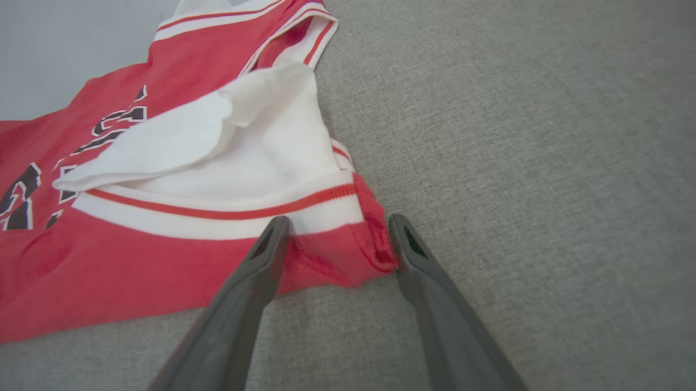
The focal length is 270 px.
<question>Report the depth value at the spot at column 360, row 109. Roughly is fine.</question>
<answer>Depth: 136mm.</answer>
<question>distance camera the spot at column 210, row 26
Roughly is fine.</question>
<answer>The camera is 214mm from the spot at column 210, row 26.</answer>
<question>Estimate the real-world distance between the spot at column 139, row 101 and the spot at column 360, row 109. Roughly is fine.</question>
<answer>Around 157mm.</answer>
